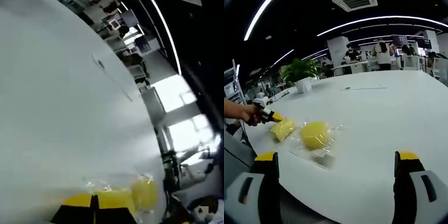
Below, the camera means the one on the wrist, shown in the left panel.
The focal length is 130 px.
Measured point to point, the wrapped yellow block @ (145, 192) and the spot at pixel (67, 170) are 0.184 metres apart.
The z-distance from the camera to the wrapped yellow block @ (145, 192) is 0.218 metres.
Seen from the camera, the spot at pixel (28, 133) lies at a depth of 0.105 metres.
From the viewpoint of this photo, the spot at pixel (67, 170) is 0.127 metres away.
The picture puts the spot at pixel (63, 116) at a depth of 0.163 metres.
